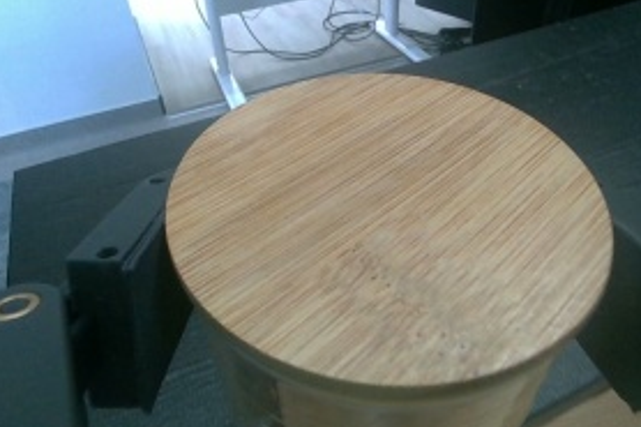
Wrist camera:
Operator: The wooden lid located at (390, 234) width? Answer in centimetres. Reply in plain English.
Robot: The breadth of the wooden lid located at (390, 234) is about 5.5 centimetres.
